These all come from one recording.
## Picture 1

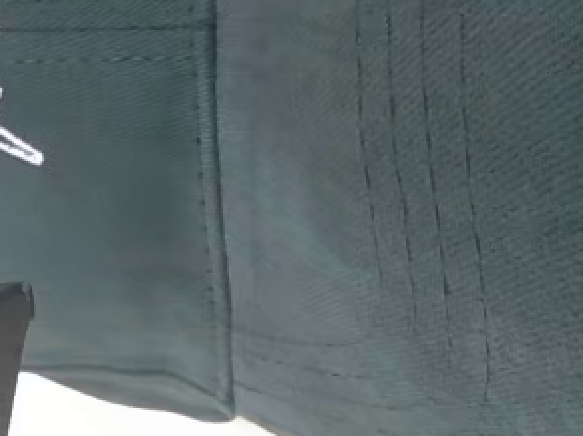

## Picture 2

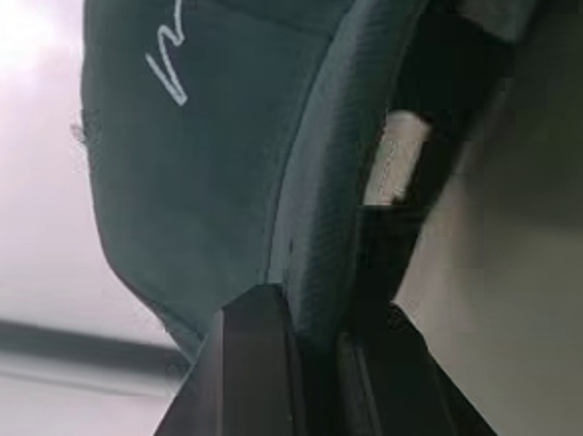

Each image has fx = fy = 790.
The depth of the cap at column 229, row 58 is 17.7 cm.
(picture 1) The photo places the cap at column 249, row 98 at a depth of 10.9 cm.
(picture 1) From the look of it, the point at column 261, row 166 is 11.1 cm from the camera.
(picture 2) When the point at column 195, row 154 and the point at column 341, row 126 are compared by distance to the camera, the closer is the point at column 341, row 126.
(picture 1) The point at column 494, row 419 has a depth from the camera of 9.2 cm.
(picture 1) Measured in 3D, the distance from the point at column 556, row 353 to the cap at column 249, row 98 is 5.2 cm.
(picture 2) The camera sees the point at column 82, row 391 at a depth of 83.7 cm.
